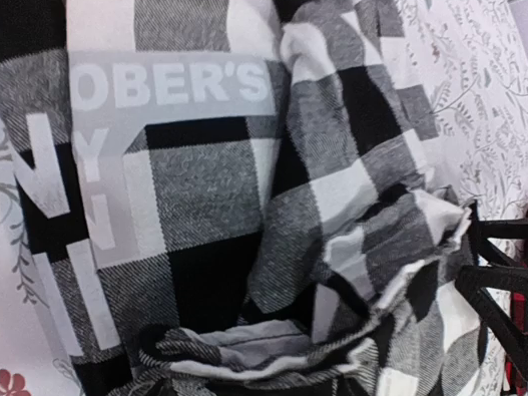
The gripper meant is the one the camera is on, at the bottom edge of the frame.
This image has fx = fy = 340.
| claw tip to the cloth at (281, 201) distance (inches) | 2.5 |
